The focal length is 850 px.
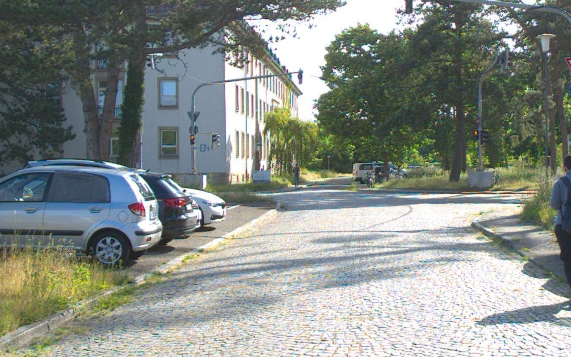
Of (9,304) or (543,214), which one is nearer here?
(9,304)

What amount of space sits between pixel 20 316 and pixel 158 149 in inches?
2164

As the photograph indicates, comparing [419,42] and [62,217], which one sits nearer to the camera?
[62,217]

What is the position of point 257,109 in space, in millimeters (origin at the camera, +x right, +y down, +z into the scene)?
(-2615, -6194, 80517)

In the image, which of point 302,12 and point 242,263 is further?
point 302,12

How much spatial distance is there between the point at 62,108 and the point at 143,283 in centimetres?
5376

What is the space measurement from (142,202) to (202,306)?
427 centimetres

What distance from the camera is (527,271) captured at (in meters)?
12.5

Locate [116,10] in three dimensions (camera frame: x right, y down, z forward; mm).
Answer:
(-6704, -6389, 34792)

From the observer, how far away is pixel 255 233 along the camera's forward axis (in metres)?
20.9

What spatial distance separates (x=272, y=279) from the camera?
11654 mm

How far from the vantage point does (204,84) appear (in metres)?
53.5

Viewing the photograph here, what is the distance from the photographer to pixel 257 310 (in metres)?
9.23

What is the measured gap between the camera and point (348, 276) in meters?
11.6

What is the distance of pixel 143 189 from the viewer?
1467 centimetres

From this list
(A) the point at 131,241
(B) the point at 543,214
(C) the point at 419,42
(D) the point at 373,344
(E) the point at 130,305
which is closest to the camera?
(D) the point at 373,344

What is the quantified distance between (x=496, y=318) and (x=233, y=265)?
19.5 feet

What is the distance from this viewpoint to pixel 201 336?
7918mm

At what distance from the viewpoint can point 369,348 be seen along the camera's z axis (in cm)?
711

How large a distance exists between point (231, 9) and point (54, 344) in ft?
80.8

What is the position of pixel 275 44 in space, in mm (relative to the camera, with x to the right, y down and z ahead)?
(-350, -4665, 31216)

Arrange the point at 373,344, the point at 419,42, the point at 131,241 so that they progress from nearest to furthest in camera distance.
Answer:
the point at 373,344, the point at 131,241, the point at 419,42

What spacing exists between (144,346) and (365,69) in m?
65.2
